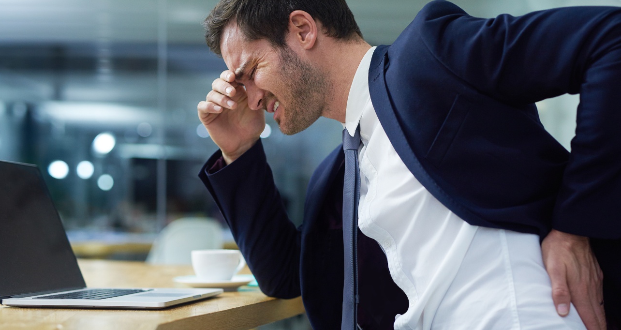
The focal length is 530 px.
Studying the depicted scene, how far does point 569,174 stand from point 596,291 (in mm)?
175

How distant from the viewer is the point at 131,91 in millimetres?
5044

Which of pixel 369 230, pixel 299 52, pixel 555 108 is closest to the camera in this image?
pixel 369 230

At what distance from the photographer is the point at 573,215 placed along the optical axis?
0.72 m

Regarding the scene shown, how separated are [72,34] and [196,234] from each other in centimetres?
301

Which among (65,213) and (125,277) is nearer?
(125,277)

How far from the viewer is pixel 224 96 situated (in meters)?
1.16

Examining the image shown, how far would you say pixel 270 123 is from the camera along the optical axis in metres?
5.10

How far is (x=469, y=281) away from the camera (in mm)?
765

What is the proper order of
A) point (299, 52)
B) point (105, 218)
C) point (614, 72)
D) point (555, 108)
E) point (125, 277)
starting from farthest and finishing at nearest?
point (105, 218), point (555, 108), point (125, 277), point (299, 52), point (614, 72)

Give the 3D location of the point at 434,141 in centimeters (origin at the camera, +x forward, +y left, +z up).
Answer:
(80, -19, 4)

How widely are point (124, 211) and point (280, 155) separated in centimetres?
152

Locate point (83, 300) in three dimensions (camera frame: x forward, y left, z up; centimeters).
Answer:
(82, 34, -21)

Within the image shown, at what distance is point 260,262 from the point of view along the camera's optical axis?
3.59ft

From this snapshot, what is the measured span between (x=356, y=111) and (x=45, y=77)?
16.1ft

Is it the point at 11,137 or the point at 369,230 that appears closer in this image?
the point at 369,230

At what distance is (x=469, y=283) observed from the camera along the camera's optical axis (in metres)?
0.76

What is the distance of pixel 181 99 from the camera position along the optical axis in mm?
4982

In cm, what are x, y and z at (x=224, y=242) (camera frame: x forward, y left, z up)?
(427, 68, -62)

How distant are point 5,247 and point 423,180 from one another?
68cm

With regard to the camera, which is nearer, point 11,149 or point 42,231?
point 42,231

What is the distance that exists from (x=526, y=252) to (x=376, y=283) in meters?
0.37

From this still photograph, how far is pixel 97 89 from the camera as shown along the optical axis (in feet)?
16.7
